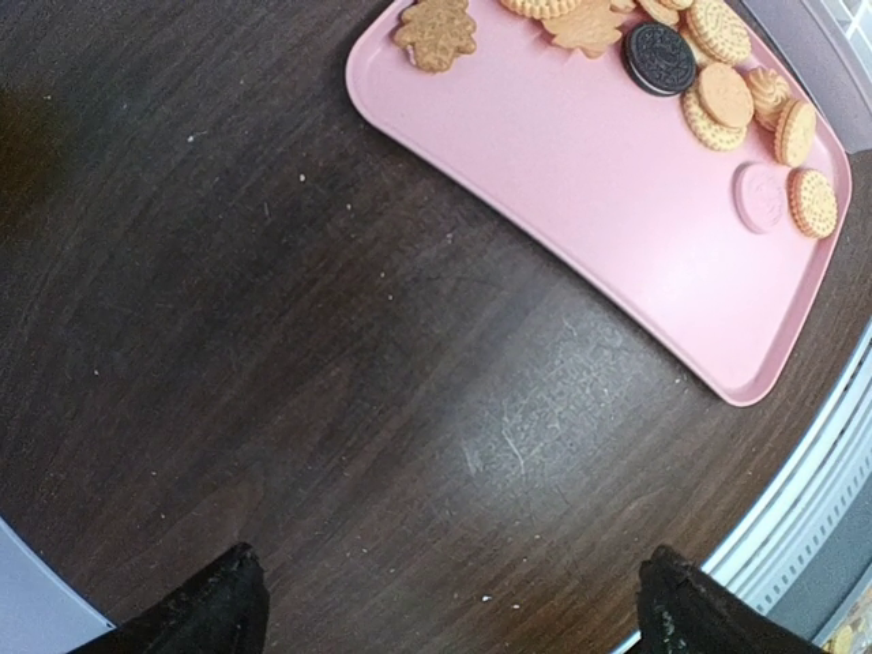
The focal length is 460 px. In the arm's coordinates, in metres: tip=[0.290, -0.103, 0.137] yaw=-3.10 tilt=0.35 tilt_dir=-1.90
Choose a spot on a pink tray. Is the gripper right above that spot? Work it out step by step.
Pink tray: at (594, 164)
Going straight down, the gripper lands at: (418, 424)
Error right in the picture ≈ 0.091 m
Error up in the picture ≈ 0.132 m
Picture right, in the arm's axes = (cos(yaw), sin(yaw)) = (cos(-3.10), sin(-3.10)) = (-0.999, -0.042)
Picture up, in the arm's axes = (-sin(yaw), cos(yaw)) = (0.042, -0.999)
Move = error right · picture right + error up · picture up = 0.091 · (-0.999, -0.042) + 0.132 · (0.042, -0.999) = (-0.085, -0.136) m
Target = tip + move = (0.290, -0.103) + (-0.085, -0.136) = (0.205, -0.239) m
Distance to move = √((-0.085)² + (-0.136)²) = 0.160 m
Lined up (within 0.02 m)? 0.160 ≥ 0.02, so no
